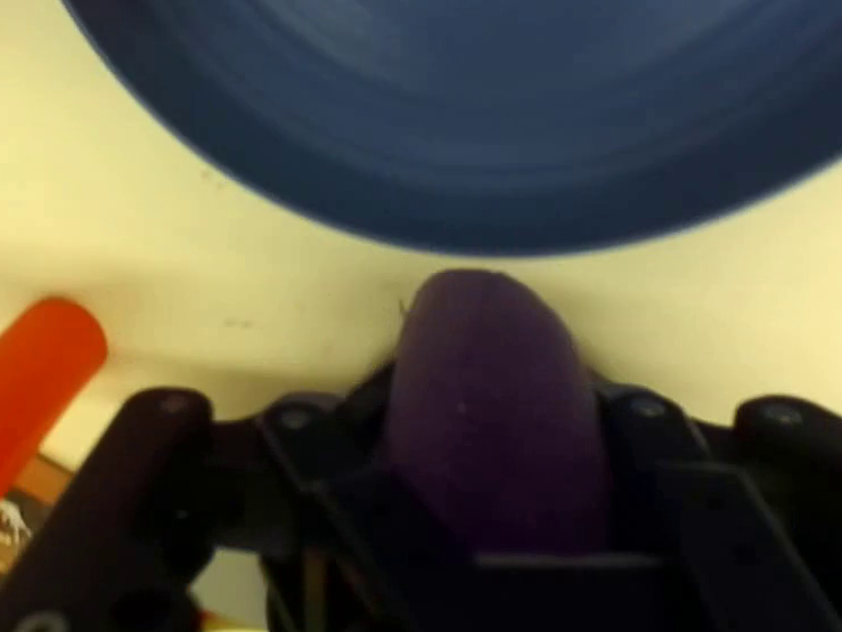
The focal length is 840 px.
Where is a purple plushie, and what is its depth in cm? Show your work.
Position in the image: (493, 388)
Edge pixels: (388, 410), (597, 412)
Span in the image = sqrt((597 - 388)^2 + (412 - 410)^2) = 209 px
Real span ≈ 3.1 cm
Depth = focal length * real span / span in the image = 840 * 3.1 / 209 = 12.5 cm
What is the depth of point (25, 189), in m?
0.288
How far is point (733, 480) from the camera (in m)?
0.101
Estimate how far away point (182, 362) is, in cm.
30.3
